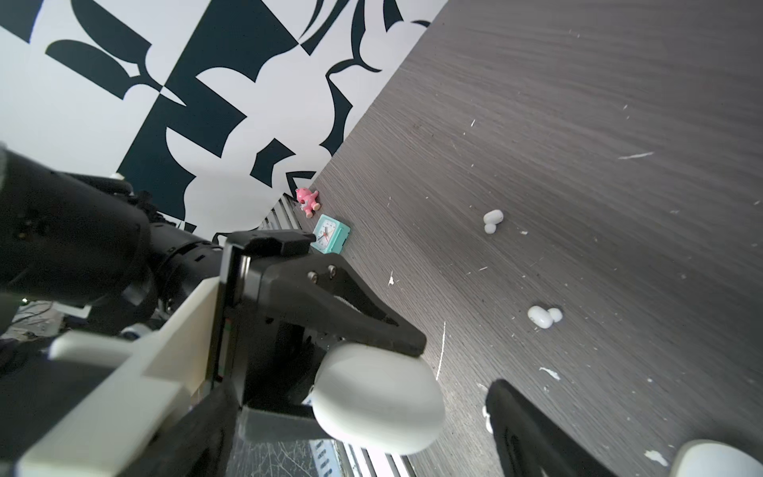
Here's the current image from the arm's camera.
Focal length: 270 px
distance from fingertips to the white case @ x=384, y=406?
19 millimeters
